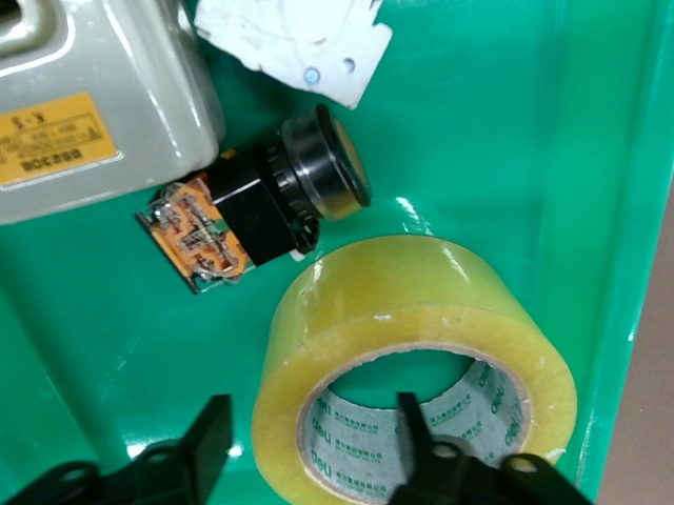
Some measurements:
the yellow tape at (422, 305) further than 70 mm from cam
yes
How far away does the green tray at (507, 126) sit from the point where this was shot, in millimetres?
140
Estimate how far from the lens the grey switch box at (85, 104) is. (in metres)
0.088
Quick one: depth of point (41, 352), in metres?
0.173
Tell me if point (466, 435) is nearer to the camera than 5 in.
no
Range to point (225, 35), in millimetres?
96
